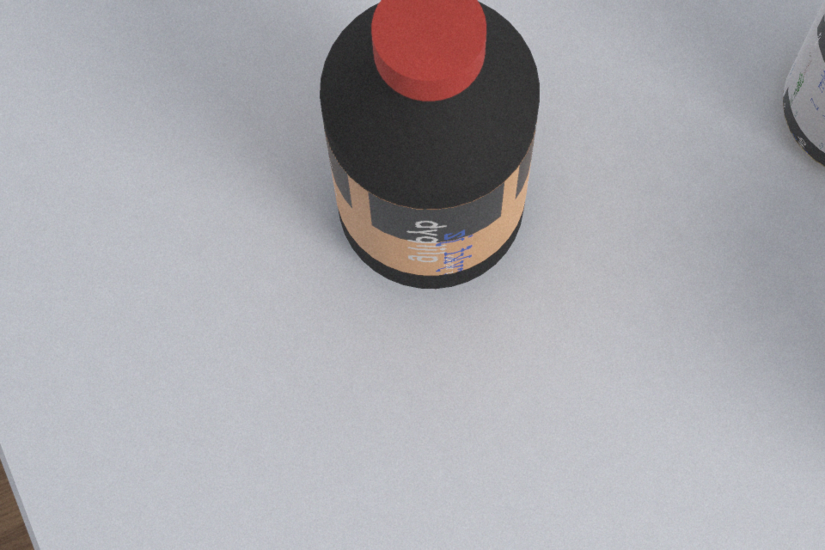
camera-to-bottle at x=430, y=137 distance - 45 centimeters
the spot at pixel x=664, y=90 camera depth - 57 centimeters
more distant: the spot at pixel x=548, y=88 or the spot at pixel x=366, y=93 - the spot at pixel x=548, y=88
the spot at pixel x=318, y=142 z distance from camera - 56 centimeters
the spot at pixel x=210, y=266 depth value - 55 centimeters
camera range to the spot at pixel x=131, y=135 - 56 centimeters
distance camera to the spot at pixel x=442, y=211 - 47 centimeters
